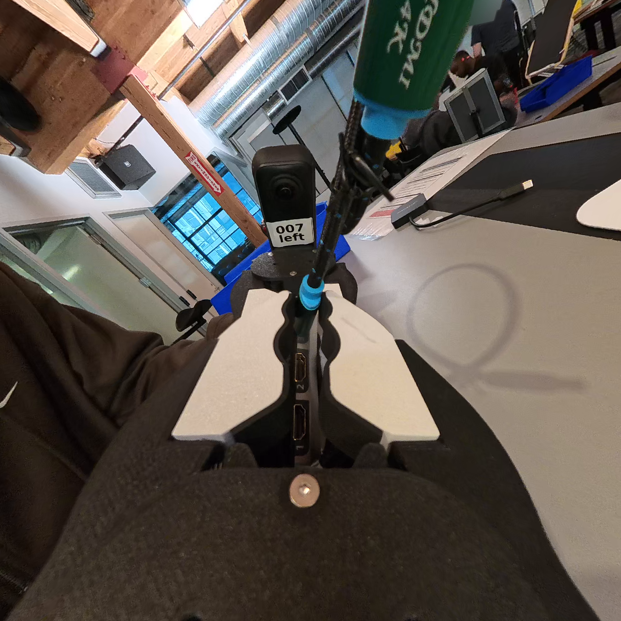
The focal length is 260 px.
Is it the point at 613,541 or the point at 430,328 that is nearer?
the point at 613,541

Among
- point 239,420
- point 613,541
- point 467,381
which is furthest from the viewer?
point 467,381

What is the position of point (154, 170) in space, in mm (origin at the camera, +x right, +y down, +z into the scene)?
(-2283, -2042, 3812)

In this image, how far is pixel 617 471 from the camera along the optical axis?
0.328ft

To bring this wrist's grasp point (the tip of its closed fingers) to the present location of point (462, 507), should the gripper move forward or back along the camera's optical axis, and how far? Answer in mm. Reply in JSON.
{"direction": "back", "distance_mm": 97}

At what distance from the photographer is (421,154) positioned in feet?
6.793

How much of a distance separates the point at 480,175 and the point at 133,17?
3.326 meters

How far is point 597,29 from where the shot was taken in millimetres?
3298

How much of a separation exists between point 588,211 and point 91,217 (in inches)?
145.16

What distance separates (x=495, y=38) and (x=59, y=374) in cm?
412.5

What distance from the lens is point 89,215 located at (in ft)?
8.907

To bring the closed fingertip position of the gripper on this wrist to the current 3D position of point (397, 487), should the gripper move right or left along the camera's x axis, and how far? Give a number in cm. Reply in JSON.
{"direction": "right", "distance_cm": 1.8}

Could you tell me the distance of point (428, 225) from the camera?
35.0 cm

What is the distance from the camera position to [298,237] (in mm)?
236

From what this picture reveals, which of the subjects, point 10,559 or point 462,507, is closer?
point 462,507

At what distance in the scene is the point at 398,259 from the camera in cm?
35.4

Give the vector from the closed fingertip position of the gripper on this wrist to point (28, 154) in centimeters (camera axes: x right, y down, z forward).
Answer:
(-268.7, -148.3, 234.0)

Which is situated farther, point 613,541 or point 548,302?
point 548,302

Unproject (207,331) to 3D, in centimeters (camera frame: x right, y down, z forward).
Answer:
(-12.9, 2.6, 32.5)

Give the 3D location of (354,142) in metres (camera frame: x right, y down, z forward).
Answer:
(0.012, -0.045, 0.069)

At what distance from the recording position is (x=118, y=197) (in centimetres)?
343.4

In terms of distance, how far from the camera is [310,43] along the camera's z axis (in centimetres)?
411.2

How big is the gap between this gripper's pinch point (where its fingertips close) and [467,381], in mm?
115

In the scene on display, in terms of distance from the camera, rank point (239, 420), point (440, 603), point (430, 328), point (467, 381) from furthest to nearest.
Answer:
point (430, 328)
point (467, 381)
point (239, 420)
point (440, 603)

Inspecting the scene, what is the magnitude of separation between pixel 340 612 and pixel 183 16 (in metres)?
3.546

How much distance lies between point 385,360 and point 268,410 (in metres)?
0.040

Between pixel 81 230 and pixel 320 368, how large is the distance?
3639mm
